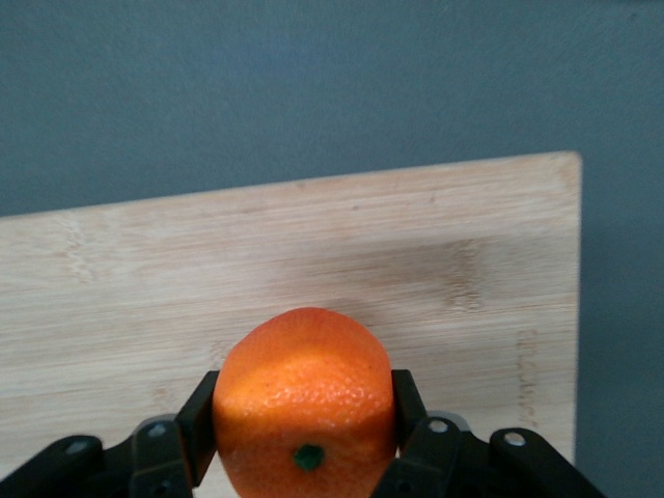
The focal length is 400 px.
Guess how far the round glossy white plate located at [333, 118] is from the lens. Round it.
Round glossy white plate not visible
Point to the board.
[312, 249]
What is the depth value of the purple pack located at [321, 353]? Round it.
Not visible
